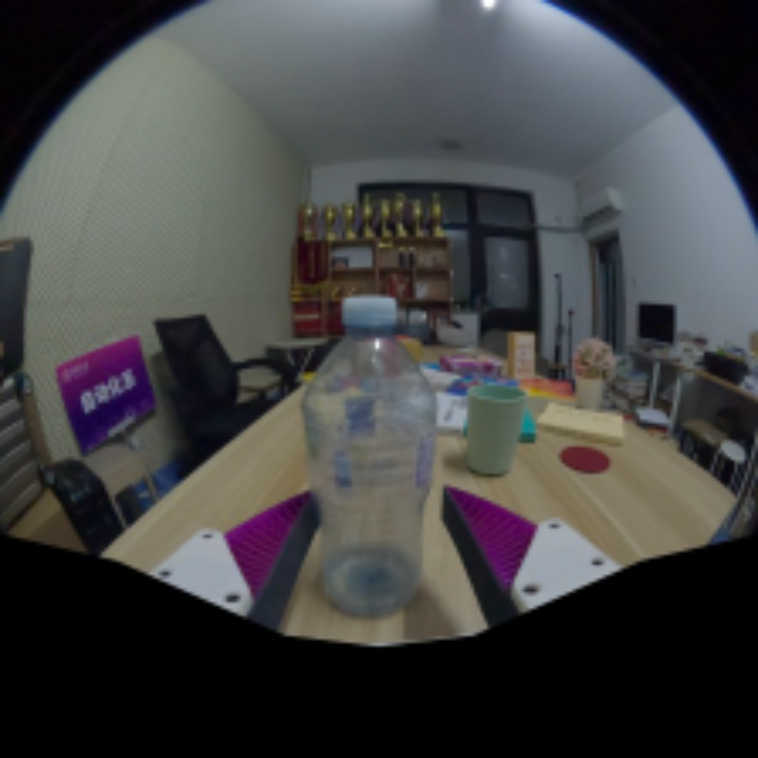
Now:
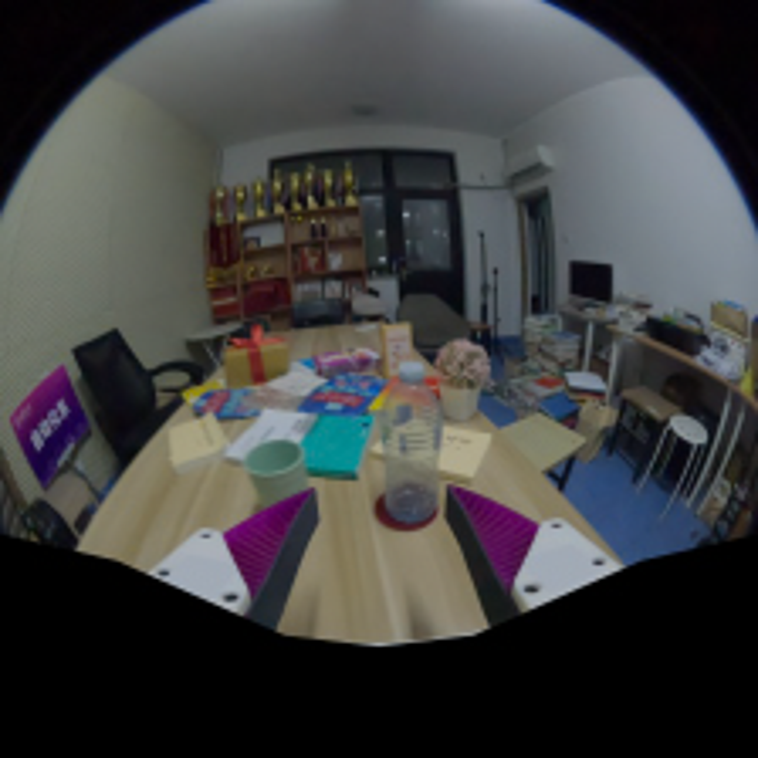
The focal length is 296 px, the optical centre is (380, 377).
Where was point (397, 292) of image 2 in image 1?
[478, 327]
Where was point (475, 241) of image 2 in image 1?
[551, 282]
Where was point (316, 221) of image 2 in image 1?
[404, 249]
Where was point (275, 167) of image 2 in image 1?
[365, 192]
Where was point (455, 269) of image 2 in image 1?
[532, 308]
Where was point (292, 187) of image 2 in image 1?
[382, 213]
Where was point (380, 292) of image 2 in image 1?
[463, 325]
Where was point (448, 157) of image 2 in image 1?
[527, 197]
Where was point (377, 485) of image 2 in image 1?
[554, 445]
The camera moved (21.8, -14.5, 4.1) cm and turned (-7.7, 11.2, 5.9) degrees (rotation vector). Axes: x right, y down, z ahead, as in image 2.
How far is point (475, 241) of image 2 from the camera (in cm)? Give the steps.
Match in image 1: (551, 282)
Lens distortion: too large to triangulate
Depth by eye ≈ 336.7 cm
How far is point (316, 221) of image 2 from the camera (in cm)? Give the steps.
Match in image 1: (404, 249)
Lens distortion: too large to triangulate
Depth by eye ≈ 290.5 cm
